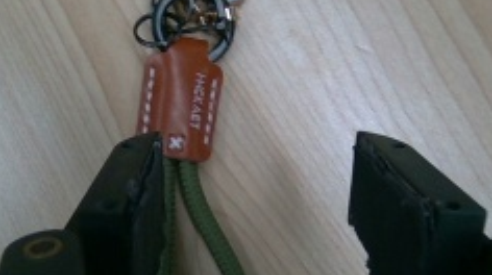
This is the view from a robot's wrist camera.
(1) What's the end-to-end length of the leather tag at 182,84? Round it.
Solution: Roughly 0.04 m
